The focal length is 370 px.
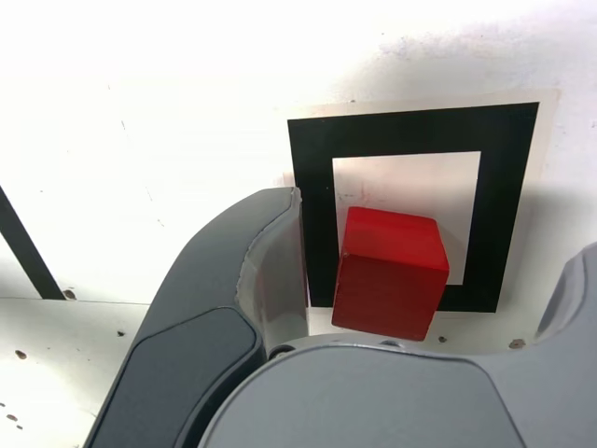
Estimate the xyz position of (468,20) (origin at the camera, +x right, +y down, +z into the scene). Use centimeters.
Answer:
(6.1, -7.2, 12.7)

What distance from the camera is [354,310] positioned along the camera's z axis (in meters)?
0.155

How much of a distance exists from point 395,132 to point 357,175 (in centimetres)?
2.5

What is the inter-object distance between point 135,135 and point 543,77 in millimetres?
172

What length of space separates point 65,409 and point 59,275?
0.561 feet

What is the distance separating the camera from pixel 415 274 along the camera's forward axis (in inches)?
5.50

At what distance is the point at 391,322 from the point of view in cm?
15.4

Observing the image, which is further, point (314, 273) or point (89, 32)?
point (314, 273)

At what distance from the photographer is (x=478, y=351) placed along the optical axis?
0.203m

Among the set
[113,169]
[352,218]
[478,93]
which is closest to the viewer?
[478,93]

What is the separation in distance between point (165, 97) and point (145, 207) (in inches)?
2.42

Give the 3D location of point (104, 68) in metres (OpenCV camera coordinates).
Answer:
(-0.084, -0.069, 0.159)

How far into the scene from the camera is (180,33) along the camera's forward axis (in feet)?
0.479

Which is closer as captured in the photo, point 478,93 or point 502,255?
point 478,93

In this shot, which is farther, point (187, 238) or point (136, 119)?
point (187, 238)

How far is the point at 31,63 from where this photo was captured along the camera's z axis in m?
0.164

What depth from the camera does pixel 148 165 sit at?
0.590ft

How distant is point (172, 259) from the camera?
0.209 meters

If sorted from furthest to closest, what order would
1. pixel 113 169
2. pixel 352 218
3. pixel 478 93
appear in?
pixel 113 169, pixel 352 218, pixel 478 93

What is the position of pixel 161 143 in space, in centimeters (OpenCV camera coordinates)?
(-6.4, -3.9, 17.2)

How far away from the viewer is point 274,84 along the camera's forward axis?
15.0cm

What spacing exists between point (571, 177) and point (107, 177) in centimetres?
21.4

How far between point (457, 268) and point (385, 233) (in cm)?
5.2
